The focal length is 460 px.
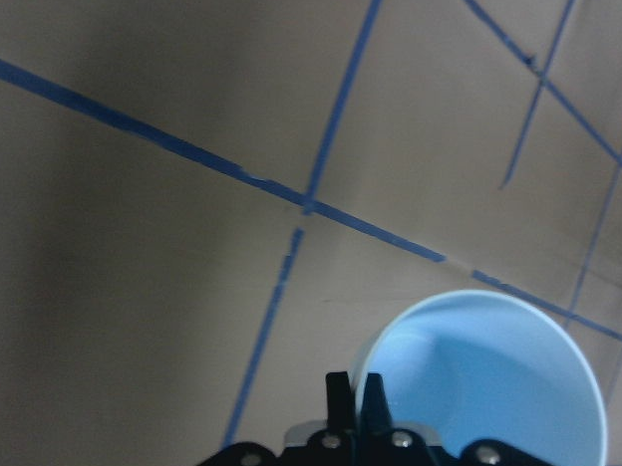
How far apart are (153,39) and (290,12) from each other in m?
0.102

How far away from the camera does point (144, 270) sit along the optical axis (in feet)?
1.020

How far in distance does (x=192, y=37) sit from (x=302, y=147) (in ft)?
0.362

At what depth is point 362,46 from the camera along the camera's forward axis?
14.66 inches

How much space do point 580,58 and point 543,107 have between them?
8.9 centimetres

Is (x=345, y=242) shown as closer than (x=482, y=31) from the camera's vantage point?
Yes

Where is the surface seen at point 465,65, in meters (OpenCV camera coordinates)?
(0.148, -0.161, 0.442)

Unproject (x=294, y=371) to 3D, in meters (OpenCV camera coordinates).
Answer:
(-0.014, 0.121, 0.400)

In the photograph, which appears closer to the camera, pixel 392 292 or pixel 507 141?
pixel 392 292

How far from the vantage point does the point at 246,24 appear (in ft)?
1.035

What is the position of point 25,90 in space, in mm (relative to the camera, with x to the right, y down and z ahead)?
(-156, -78, 254)

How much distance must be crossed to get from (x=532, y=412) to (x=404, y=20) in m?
0.327

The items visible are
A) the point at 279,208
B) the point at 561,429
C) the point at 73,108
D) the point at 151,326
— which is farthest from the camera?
the point at 279,208

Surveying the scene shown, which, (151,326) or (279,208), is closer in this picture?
(151,326)

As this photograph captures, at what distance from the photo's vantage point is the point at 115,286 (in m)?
0.302

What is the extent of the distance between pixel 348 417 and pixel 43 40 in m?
0.255

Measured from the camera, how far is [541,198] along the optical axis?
565 mm

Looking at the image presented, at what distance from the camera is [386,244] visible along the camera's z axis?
1.415 feet

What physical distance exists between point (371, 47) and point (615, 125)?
17.74 inches

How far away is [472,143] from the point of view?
0.472 meters

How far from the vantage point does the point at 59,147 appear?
26.9cm

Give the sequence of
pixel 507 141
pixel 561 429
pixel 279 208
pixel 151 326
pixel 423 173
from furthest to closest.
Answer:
pixel 507 141
pixel 423 173
pixel 279 208
pixel 151 326
pixel 561 429

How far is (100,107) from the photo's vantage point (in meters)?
0.276
